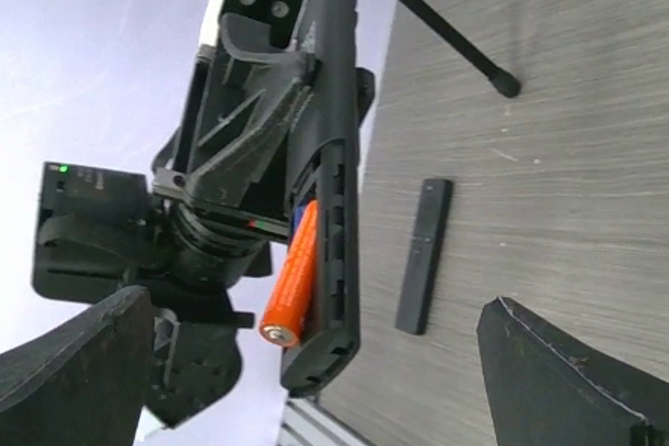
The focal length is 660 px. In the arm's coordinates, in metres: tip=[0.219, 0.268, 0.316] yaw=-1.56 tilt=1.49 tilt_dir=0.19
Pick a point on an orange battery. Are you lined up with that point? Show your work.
Orange battery: pixel (296, 278)
Going straight down, the gripper lands at: (333, 315)
Offset right in the image ≈ -0.010 m
Offset up in the image ≈ 0.013 m
Image right, in the arm's axes = (cos(yaw), sin(yaw)) = (cos(-1.56), sin(-1.56)) = (0.011, -1.000)
Image up, in the arm's axes = (-sin(yaw), cos(yaw)) = (1.000, 0.011)
Move = offset right × image right + offset up × image up = -0.010 × (0.011, -1.000) + 0.013 × (1.000, 0.011) = (0.013, 0.010) m
Goal = tip + move = (0.219, 0.268) + (0.013, 0.010) = (0.232, 0.278) m
Length of the move = √(0.013² + 0.010²) = 0.016 m
Lined up (within 0.02 m)? 0.016 < 0.02, so yes
